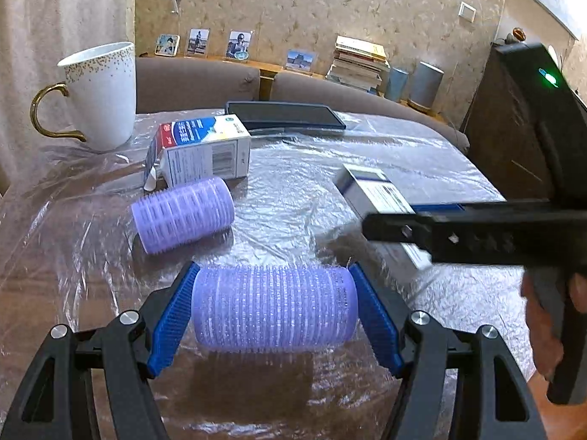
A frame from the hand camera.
For my lab report, what is the width of the purple hair roller seen at (170,218)?
3.9 centimetres

Can you estimate how far the small box seen at (187,151) is from the white mug seen at (100,86)?
12.2 centimetres

The purple hair roller seen at (170,218) and the small box seen at (187,151): which one is nearer to the camera?
the purple hair roller

What's the z-distance of the white mug from the camera?
19.2 centimetres

